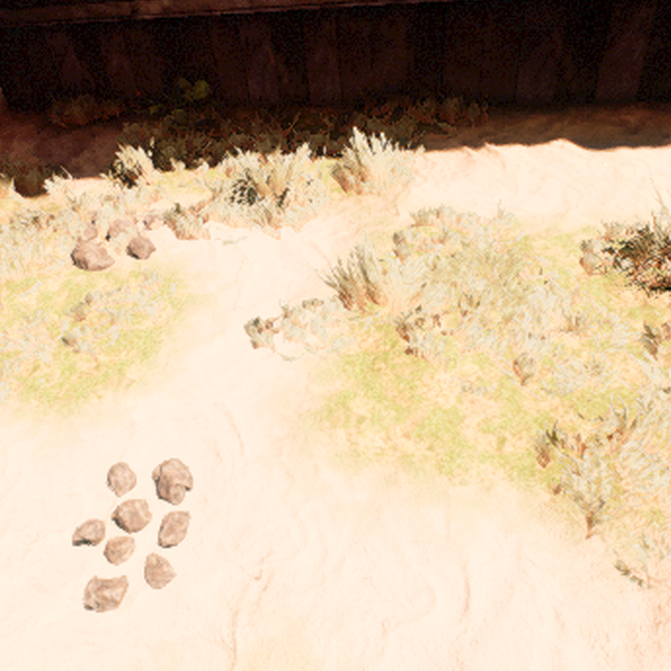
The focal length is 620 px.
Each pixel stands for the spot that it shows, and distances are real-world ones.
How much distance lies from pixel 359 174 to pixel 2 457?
278cm

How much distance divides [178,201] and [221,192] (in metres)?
0.39

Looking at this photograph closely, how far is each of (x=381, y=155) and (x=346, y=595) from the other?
2875 millimetres

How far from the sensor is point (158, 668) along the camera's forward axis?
6.49 ft

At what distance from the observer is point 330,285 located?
3.29 meters

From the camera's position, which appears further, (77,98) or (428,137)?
(77,98)

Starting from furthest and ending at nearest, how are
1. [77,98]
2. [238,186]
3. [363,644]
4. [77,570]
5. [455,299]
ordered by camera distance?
[77,98], [238,186], [455,299], [77,570], [363,644]

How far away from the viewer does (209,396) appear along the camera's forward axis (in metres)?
2.91

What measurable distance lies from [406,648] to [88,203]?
3.55 metres

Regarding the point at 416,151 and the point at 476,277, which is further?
the point at 416,151

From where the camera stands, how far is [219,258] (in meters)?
3.83

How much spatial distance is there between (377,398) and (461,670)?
115 centimetres

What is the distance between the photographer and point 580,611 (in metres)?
2.06

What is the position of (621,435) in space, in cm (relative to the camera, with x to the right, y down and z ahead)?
(111, 40, 254)

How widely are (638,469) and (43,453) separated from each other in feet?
8.03

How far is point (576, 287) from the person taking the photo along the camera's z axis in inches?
126

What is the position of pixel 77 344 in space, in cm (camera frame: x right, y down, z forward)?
(-137, 5, 320)

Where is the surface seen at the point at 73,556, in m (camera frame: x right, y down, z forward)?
(-1.02, 0.86, 2.33)

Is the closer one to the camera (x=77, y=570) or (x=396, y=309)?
(x=77, y=570)

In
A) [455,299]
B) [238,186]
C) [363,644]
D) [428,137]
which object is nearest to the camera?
[363,644]

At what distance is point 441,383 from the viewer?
9.47 ft

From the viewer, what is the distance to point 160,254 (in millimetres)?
3882

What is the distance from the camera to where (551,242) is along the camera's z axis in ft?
11.9
